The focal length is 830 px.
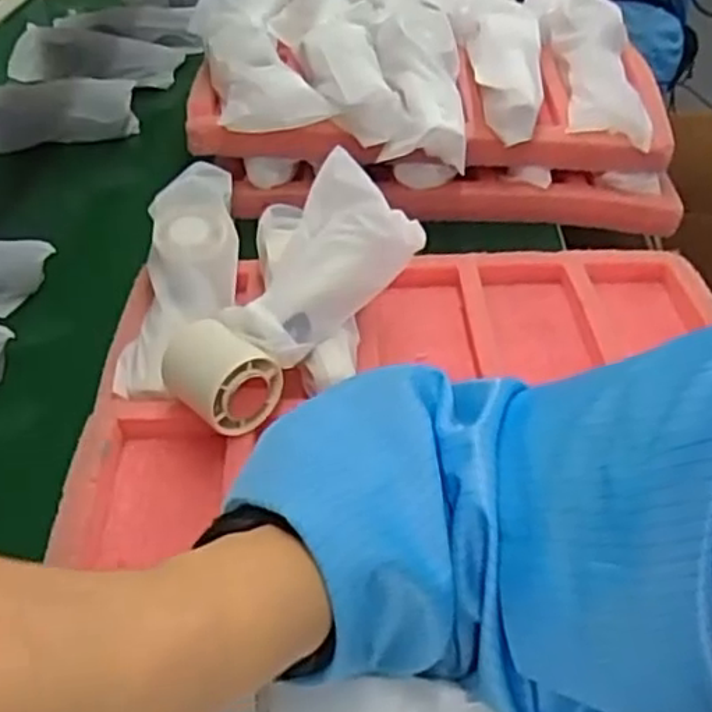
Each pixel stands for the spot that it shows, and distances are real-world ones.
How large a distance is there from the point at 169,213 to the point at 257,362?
0.165m

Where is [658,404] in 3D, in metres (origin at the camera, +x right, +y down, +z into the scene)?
(0.103, 0.015, 0.291)

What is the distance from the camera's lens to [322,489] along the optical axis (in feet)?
1.109

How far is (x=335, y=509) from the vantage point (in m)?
0.330

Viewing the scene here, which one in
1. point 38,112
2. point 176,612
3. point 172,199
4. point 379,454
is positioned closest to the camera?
point 176,612

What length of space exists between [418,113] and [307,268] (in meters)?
0.211

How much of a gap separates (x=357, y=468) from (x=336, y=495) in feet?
0.071

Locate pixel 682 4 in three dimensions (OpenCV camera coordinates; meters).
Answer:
(0.533, -0.576, 1.319)

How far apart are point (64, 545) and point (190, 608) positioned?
213 mm

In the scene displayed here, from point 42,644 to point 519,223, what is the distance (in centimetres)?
59.7

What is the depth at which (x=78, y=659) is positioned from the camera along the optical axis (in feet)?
0.755

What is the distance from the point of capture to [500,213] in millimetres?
736

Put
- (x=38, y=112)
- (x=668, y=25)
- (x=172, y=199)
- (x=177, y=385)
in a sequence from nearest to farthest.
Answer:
(x=177, y=385) < (x=172, y=199) < (x=38, y=112) < (x=668, y=25)

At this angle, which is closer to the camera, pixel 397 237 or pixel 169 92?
pixel 397 237

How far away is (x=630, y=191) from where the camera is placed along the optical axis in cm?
72.8

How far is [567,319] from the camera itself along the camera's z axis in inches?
24.24

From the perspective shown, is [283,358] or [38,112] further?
[38,112]

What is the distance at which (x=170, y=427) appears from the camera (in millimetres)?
523

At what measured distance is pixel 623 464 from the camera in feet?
0.979

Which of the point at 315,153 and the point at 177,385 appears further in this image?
the point at 315,153

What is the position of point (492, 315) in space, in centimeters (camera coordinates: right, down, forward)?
(10.0, -3.2, 61.8)

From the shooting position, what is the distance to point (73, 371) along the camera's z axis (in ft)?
2.127

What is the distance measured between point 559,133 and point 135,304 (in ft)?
1.240
